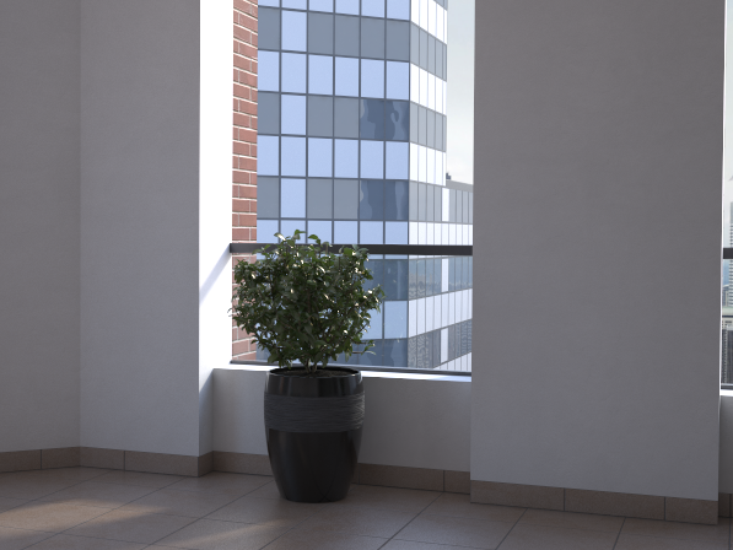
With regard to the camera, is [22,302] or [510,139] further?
[22,302]

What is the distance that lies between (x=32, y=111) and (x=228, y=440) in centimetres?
184

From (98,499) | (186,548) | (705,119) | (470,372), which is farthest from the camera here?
(470,372)

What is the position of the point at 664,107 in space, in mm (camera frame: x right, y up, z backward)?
(1192, 671, -4390)

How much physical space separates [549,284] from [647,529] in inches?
41.2

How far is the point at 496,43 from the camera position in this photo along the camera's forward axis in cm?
460

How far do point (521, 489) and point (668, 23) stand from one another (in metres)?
2.00

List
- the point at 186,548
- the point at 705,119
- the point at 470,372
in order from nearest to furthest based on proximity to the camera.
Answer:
the point at 186,548, the point at 705,119, the point at 470,372

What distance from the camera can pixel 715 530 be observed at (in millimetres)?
4307

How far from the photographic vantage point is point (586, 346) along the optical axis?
4518 millimetres

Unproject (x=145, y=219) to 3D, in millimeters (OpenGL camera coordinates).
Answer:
(-1054, 266, -5157)

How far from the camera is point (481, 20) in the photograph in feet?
15.1

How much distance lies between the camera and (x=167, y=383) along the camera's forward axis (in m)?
5.15

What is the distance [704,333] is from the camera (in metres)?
4.37

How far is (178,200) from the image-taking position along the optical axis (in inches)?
201

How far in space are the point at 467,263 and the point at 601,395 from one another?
903 mm

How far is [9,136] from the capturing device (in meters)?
5.11

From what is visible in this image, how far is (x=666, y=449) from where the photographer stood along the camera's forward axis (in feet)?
14.5

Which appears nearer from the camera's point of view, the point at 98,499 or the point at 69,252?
the point at 98,499

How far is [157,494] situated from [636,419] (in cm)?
207

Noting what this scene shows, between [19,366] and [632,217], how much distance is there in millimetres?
2912

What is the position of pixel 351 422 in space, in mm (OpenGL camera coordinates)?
(-64, -629, -4641)

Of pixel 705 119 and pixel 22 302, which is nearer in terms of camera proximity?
pixel 705 119
